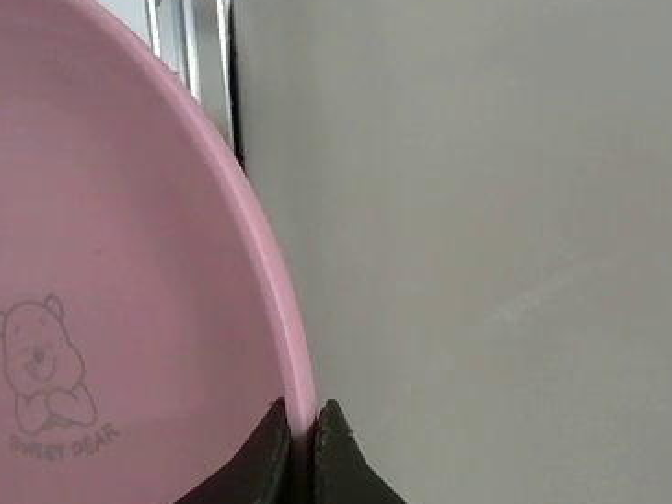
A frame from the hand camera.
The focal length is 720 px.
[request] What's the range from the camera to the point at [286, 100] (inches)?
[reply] 18.0
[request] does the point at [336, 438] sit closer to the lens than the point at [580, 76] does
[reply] yep
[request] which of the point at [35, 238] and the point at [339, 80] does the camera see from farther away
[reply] point at [339, 80]
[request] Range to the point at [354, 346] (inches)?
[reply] 17.5
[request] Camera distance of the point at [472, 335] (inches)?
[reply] 15.5
